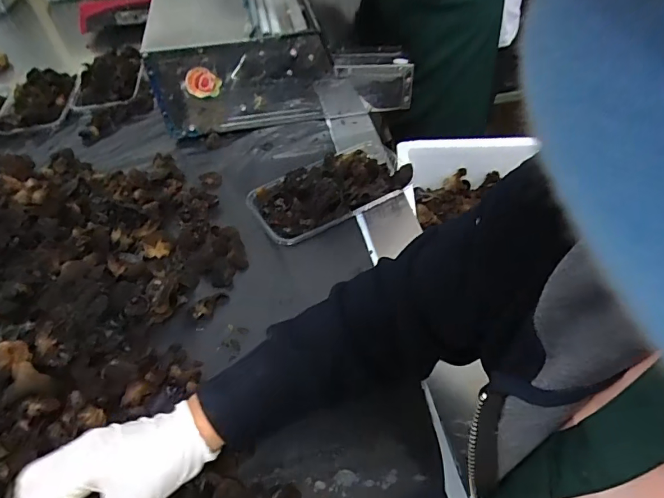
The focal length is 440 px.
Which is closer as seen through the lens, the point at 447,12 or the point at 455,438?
the point at 455,438

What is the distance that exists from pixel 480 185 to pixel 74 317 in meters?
0.754

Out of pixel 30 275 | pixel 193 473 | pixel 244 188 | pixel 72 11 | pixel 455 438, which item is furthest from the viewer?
pixel 72 11

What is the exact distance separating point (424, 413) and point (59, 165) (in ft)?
2.248

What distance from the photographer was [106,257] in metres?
0.558

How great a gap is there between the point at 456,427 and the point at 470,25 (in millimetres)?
745

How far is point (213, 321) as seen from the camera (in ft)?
1.764

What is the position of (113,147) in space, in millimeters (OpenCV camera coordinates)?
(-387, -179, 784)

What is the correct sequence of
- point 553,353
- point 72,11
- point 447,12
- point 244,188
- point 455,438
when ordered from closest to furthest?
point 553,353
point 455,438
point 244,188
point 447,12
point 72,11

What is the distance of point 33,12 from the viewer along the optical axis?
1.315m

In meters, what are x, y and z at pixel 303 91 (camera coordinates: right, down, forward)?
(-0.051, -0.286, 0.804)

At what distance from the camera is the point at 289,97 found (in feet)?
2.623

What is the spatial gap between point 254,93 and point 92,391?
50.5cm

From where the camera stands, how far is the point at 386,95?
819 mm

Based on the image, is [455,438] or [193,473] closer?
[193,473]

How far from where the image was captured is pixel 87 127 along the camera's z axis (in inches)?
32.52

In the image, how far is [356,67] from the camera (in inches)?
30.57

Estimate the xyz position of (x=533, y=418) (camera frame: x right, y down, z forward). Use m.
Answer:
(0.109, 0.091, 0.240)

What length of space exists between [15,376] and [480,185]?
81.3 cm

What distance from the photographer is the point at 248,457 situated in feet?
1.401

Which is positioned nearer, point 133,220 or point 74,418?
point 74,418

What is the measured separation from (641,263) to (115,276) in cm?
53.4

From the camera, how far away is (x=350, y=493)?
403 millimetres
